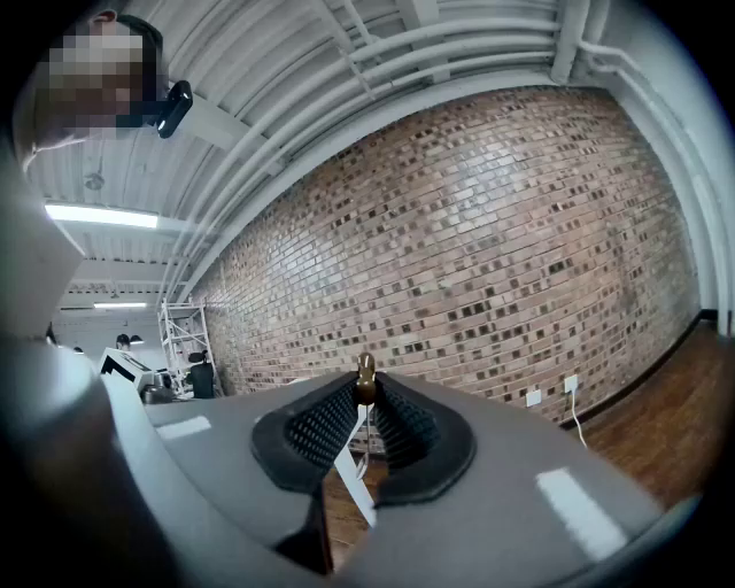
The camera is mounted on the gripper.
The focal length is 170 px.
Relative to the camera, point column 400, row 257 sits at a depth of 968 mm.
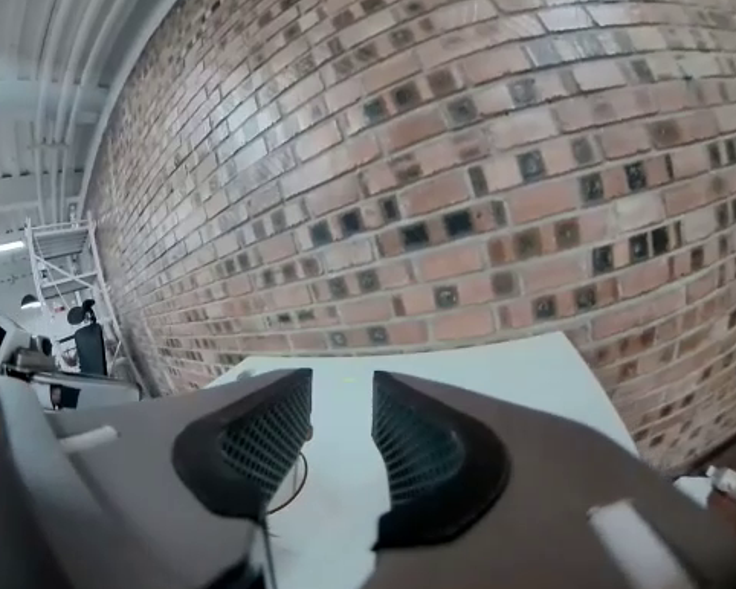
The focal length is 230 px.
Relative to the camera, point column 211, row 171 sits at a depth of 508 mm.
